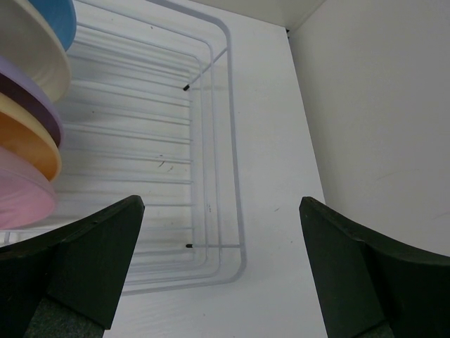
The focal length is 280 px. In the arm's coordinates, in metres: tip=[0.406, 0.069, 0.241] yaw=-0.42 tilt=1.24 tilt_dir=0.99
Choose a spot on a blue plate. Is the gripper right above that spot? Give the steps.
Blue plate: at (58, 12)
Spot straight below the gripper: (148, 235)
Gap right in the image ≈ -0.119 m
Gap up in the image ≈ 0.179 m
Image right, in the arm's axes = (cos(yaw), sin(yaw)) = (cos(-0.42), sin(-0.42)) = (0.913, -0.408)
Image up, in the arm's axes = (-sin(yaw), cos(yaw)) = (0.408, 0.913)
Move = gap right × image right + gap up × image up = -0.119 × (0.913, -0.408) + 0.179 × (0.408, 0.913) = (-0.036, 0.212) m
Goal = tip + move = (0.406, 0.069) + (-0.036, 0.212) = (0.370, 0.281) m
Length of the move = √((-0.036)² + 0.212²) = 0.215 m
Lined up (within 0.02 m)? 0.215 ≥ 0.02, so no
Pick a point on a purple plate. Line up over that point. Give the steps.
Purple plate: at (17, 86)
Spot straight below the gripper: (148, 235)
Gap right in the image ≈ -0.119 m
Gap up in the image ≈ 0.075 m
Image right, in the arm's axes = (cos(yaw), sin(yaw)) = (cos(-0.42), sin(-0.42)) = (0.913, -0.408)
Image up, in the arm's axes = (-sin(yaw), cos(yaw)) = (0.408, 0.913)
Move = gap right × image right + gap up × image up = -0.119 × (0.913, -0.408) + 0.075 × (0.408, 0.913) = (-0.078, 0.117) m
Goal = tip + move = (0.406, 0.069) + (-0.078, 0.117) = (0.328, 0.186) m
Length of the move = √((-0.078)² + 0.117²) = 0.141 m
Lined up before moving (within 0.02 m)? 0.141 ≥ 0.02, so no
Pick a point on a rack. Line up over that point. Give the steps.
Rack: at (148, 113)
Spot straight below the gripper: (148, 235)
Gap right in the image ≈ -0.018 m
Gap up in the image ≈ 0.165 m
Image right, in the arm's axes = (cos(yaw), sin(yaw)) = (cos(-0.42), sin(-0.42)) = (0.913, -0.408)
Image up, in the arm's axes = (-sin(yaw), cos(yaw)) = (0.408, 0.913)
Move = gap right × image right + gap up × image up = -0.018 × (0.913, -0.408) + 0.165 × (0.408, 0.913) = (0.051, 0.158) m
Goal = tip + move = (0.406, 0.069) + (0.051, 0.158) = (0.457, 0.227) m
Length of the move = √(0.051² + 0.158²) = 0.166 m
Lined up before moving (within 0.02 m)? 0.166 ≥ 0.02, so no
